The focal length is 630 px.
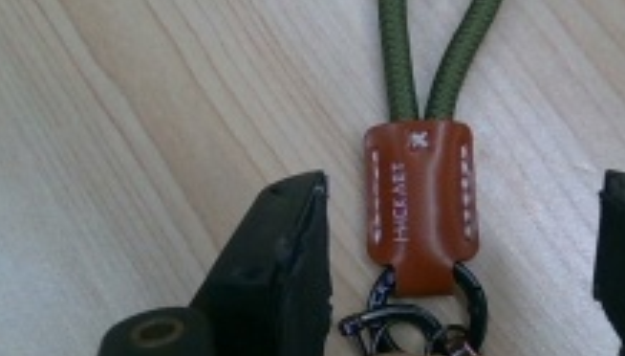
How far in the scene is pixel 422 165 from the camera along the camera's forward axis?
0.14m

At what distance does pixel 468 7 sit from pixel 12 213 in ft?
0.40

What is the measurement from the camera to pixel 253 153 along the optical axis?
0.16 metres

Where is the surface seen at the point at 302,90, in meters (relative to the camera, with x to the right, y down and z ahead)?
(-0.002, -0.022, 0.161)

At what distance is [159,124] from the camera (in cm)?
16.5

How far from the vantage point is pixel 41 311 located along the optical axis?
0.524ft

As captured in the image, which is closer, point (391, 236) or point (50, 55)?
point (391, 236)

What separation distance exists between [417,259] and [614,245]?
0.06m

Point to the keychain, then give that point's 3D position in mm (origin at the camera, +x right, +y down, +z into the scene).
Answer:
[422, 196], at (25, 4, 139)

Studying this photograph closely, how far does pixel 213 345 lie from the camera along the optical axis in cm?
6.8

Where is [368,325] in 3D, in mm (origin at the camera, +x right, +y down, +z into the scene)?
(13, 33, 140)

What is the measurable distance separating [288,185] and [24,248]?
9.6cm

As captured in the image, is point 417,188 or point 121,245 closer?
point 417,188

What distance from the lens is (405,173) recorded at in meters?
0.14

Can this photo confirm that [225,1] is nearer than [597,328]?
No

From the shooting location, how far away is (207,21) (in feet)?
0.55

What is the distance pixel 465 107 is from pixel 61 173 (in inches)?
4.01

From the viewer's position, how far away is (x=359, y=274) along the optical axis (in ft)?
0.49
